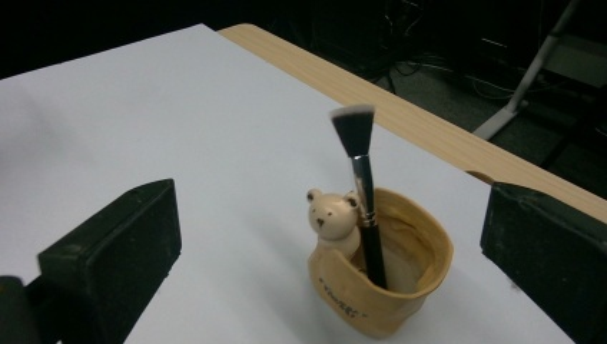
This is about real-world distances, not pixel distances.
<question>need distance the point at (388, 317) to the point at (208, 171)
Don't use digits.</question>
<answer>twenty-two centimetres</answer>
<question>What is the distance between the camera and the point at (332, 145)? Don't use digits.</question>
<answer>thirty-six centimetres</answer>
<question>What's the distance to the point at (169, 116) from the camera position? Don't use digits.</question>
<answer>thirty-nine centimetres</answer>
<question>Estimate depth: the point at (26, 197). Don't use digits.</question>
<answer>thirty centimetres</answer>
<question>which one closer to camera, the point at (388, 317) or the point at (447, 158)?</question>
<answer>the point at (388, 317)</answer>
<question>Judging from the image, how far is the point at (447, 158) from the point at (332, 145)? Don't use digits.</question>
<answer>fourteen centimetres</answer>
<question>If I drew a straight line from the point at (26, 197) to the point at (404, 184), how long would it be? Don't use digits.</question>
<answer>thirty-seven centimetres</answer>
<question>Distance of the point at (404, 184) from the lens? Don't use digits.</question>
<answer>thirty-two centimetres</answer>
